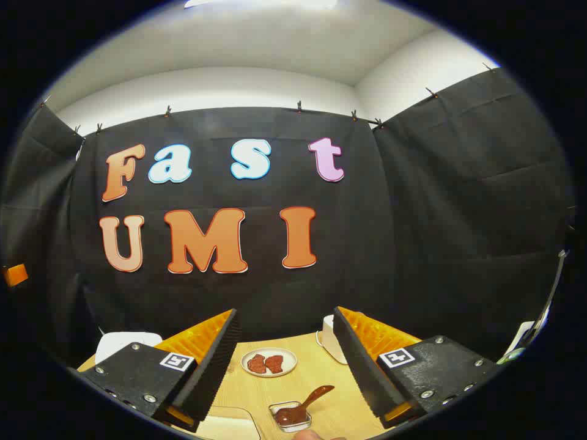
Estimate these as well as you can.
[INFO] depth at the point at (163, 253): 70 centimetres
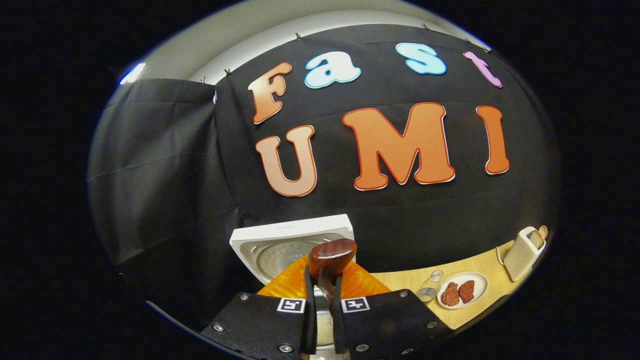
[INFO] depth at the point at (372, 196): 53 centimetres
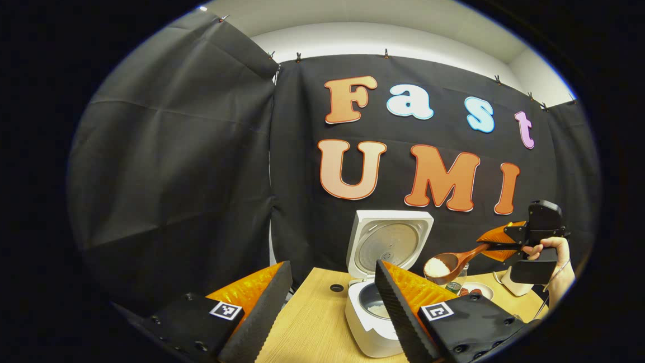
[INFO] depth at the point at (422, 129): 70 centimetres
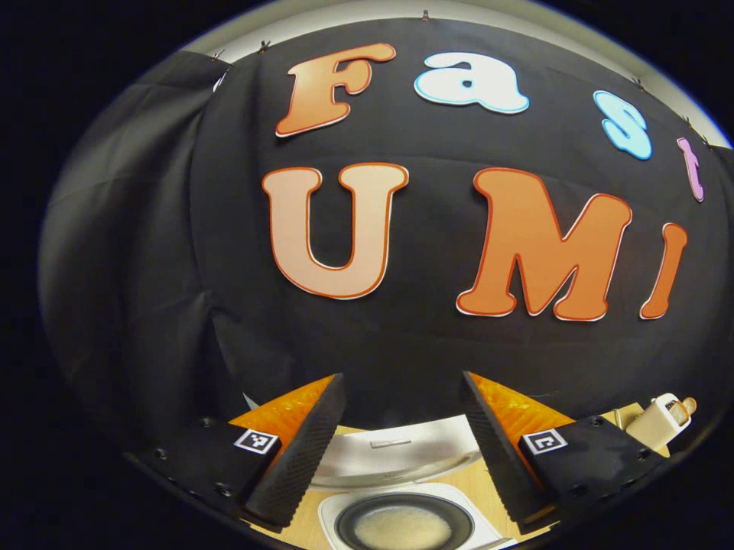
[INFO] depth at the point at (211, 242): 57 centimetres
